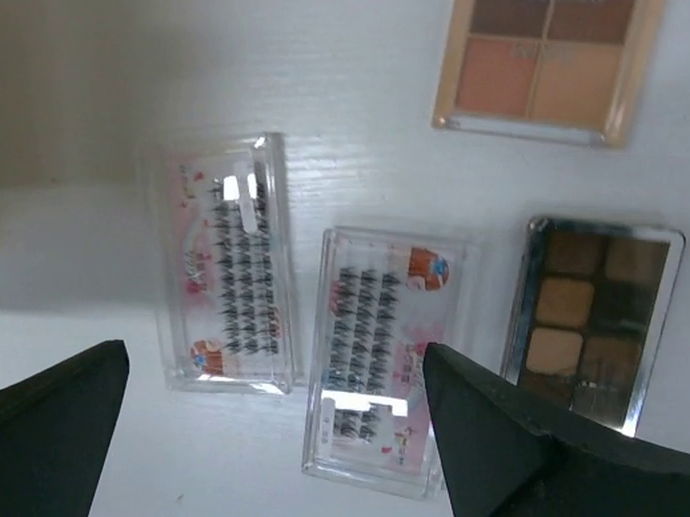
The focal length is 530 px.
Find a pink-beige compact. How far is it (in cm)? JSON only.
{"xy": [554, 47], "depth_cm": 18.9}
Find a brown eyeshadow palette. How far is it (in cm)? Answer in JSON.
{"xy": [588, 320], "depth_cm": 20.6}
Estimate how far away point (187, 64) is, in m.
0.23
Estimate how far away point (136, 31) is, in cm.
23.3
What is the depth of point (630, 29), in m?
0.18
